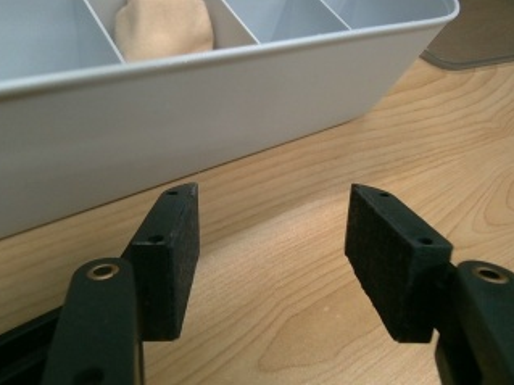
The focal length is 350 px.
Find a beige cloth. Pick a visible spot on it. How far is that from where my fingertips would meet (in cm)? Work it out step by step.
Where the fingertips would meet: at (270, 215), depth ≈ 11.4 cm
Beige cloth: at (163, 26), depth ≈ 15.3 cm
Forward = object depth − fingertip depth = 15.3 − 11.4 = 3.9 cm
Right of the fingertips ≈ -4.3 cm
Down from the fingertips ≈ -8.0 cm
Total distance = √(forward² + right² + down²) = √(3.9² + (-4.3)² + (-8.0)²) = 9.9 cm
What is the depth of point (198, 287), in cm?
14.7
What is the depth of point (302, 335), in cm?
14.7
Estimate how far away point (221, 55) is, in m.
0.105
